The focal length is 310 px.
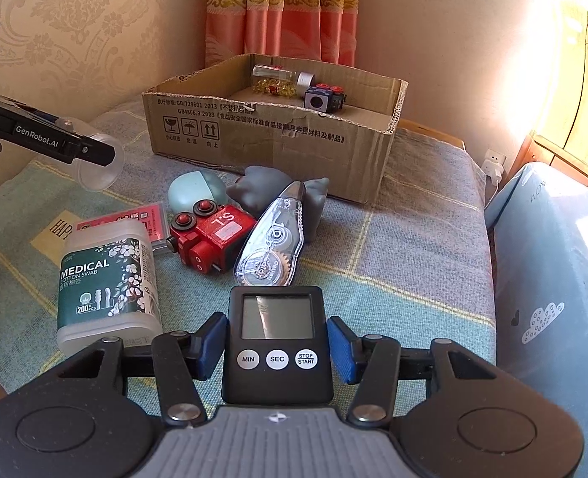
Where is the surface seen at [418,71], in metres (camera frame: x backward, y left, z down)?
(-0.939, -0.449, -0.596)

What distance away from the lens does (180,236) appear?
8.29 inches

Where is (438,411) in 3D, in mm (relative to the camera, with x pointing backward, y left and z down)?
(-53, -31, 36)

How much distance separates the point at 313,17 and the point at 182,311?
2.447ft

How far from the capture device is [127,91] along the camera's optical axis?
1.555 feet

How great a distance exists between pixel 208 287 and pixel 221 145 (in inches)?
5.89

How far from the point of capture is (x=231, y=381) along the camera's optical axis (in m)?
0.107

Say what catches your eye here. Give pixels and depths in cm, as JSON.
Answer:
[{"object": "black timer", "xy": [276, 345], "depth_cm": 11.7}, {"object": "soft checked blanket", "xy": [414, 229], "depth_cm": 27.4}]

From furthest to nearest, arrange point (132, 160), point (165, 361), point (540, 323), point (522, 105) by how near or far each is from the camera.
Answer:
point (522, 105), point (540, 323), point (132, 160), point (165, 361)

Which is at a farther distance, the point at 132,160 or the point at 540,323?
the point at 540,323

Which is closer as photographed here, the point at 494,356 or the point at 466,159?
the point at 494,356

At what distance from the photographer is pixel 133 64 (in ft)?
1.505

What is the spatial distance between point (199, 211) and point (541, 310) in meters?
0.695

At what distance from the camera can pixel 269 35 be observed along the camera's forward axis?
56.7 centimetres

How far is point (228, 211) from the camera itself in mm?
228

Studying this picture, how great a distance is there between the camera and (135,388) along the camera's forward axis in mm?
151

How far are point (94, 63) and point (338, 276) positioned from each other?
0.495 metres

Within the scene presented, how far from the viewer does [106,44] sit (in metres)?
0.378
